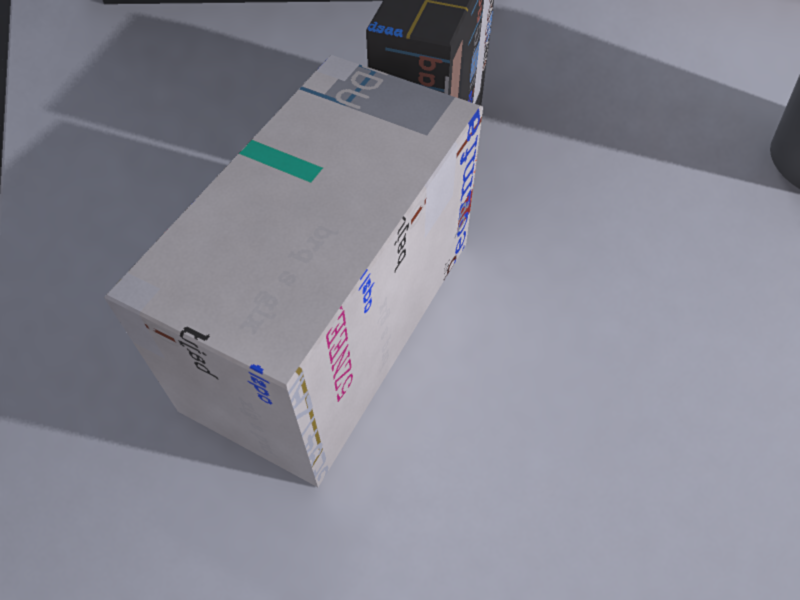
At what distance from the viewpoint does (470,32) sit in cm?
25.8

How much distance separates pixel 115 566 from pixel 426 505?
0.103 m

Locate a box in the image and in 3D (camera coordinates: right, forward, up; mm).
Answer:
(307, 263), at (-26, 193, 10)

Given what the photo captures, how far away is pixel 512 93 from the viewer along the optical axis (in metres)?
0.349

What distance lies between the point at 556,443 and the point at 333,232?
112 millimetres

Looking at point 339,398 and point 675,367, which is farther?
point 675,367

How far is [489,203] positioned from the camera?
30.7 centimetres

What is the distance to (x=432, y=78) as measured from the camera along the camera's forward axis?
0.243m

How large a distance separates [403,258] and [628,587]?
0.127m

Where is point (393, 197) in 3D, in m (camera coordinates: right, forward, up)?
(-0.002, 0.206, 0.031)

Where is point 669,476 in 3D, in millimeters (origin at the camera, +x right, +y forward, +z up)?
(94, 236, -61)

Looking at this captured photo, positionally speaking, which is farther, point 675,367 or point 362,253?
point 675,367

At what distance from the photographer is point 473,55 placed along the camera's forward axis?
10.96 inches

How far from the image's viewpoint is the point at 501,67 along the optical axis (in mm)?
360

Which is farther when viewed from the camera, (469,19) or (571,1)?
(571,1)

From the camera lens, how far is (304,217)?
202 millimetres

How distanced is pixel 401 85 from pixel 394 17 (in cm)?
2.5

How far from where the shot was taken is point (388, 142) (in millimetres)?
220
